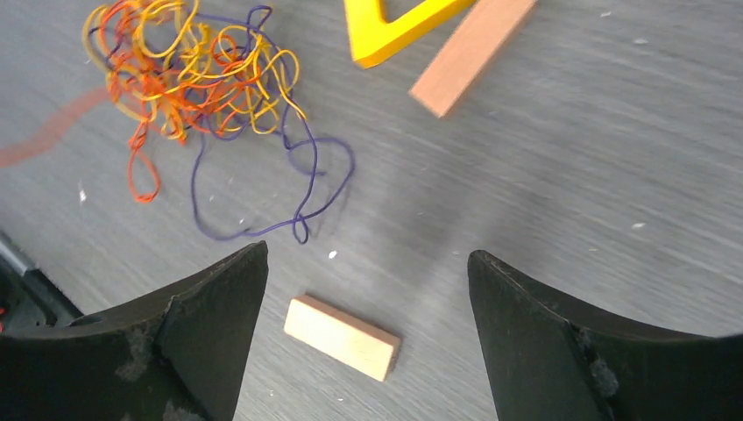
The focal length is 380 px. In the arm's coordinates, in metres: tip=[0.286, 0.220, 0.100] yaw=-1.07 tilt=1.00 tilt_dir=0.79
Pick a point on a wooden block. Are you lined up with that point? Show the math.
Wooden block: pixel (329, 329)
Going straight down, the gripper lands at: (426, 246)
Error right in the picture: about -0.060 m
Error up in the picture: about -0.053 m
Picture right, in the arm's axes = (cos(yaw), sin(yaw)) = (cos(-1.07), sin(-1.07)) = (0.480, -0.877)
Picture up, in the arm's axes = (-sin(yaw), cos(yaw)) = (0.877, 0.480)
Move = error right * picture right + error up * picture up = -0.060 * (0.480, -0.877) + (-0.053) * (0.877, 0.480) = (-0.075, 0.027) m
Goal = tip + move = (0.286, 0.220) + (-0.075, 0.027) = (0.211, 0.247) m
Distance to move = sqrt((-0.075)^2 + 0.027^2) = 0.080 m
Lined up (within 0.02 m)? 0.080 >= 0.02, so no
